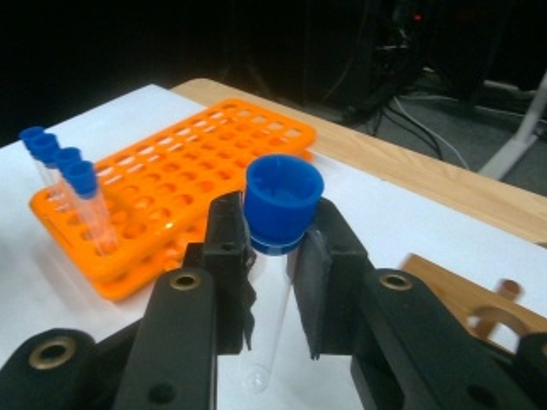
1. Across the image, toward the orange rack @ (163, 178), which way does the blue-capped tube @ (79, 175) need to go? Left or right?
right
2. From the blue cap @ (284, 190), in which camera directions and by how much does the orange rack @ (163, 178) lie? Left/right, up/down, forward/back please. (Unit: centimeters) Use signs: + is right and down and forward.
(-7.1, -1.9, 23.1)
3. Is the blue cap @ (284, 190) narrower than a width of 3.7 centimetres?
yes
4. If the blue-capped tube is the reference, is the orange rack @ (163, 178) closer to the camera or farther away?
farther
